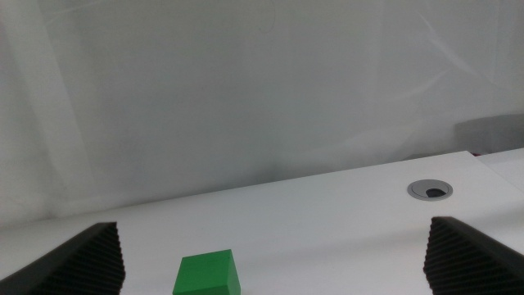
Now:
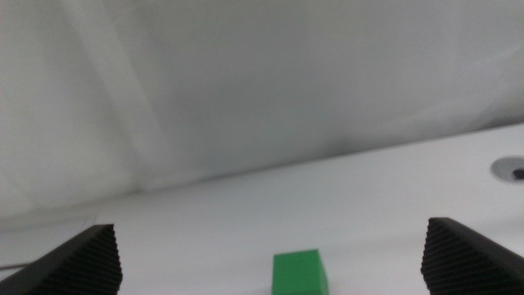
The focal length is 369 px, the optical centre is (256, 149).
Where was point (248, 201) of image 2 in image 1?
[170, 222]
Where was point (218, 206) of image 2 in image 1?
[136, 228]
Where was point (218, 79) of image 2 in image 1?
[147, 93]
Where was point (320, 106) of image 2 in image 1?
[250, 128]
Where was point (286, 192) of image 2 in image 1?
[211, 212]
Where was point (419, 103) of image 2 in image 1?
[344, 133]
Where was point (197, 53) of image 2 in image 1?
[128, 65]
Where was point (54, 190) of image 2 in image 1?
out of view
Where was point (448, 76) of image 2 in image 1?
[368, 108]
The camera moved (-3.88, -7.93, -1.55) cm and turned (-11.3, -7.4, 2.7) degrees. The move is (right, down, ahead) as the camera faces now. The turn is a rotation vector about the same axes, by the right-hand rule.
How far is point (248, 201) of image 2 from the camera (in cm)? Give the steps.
Same point in image 1: (170, 222)
Lens distortion: small
With the camera's turn undone = (170, 222) rotated by (11.3, 7.4, -2.7) degrees = (222, 150)
Shift in y = 150 − 201 = -51 px
Pixels from centre = 150 − 149 = 1 px
Depth = (focal length × move down − pixels from centre × move ahead) ÷ shift = (369 × (-7.93) − 1 × (-1.55)) ÷ (-51) = (-2926.17 − (-1.55)) ÷ (-51) = -2924.62 ÷ (-51) = 57.3 cm
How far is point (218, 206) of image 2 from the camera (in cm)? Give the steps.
Same point in image 1: (136, 228)
Lens distortion: small
With the camera's turn undone = (136, 228) rotated by (11.3, 7.4, -2.7) degrees = (191, 157)
Shift in y = 157 − 206 = -49 px
Pixels from centre = 157 − 149 = 8 px
Depth = (focal length × move down − pixels from centre × move ahead) ÷ shift = (369 × (-7.93) − 8 × (-1.55)) ÷ (-49) = (-2926.17 − (-12.4)) ÷ (-49) = -2913.77 ÷ (-49) = 59.5 cm
